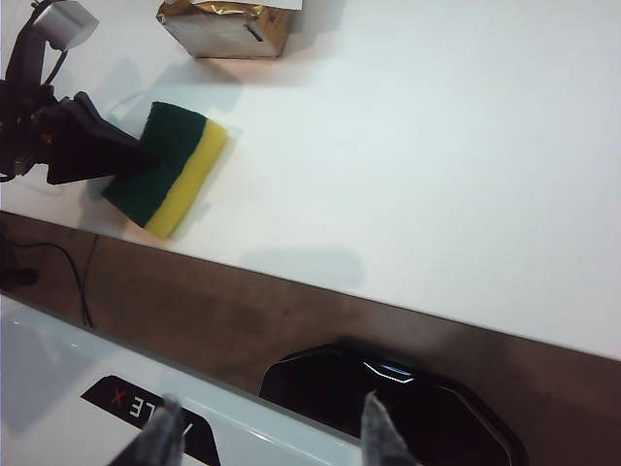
fingertip-to-gold tissue pack displacement = left by 8 centimetres, then up by 3 centimetres, then forward by 32 centimetres
the sponge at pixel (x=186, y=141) depth along approach from fingertips = 28 centimetres
the sponge offset from gripper (L/R) = left by 10 centimetres
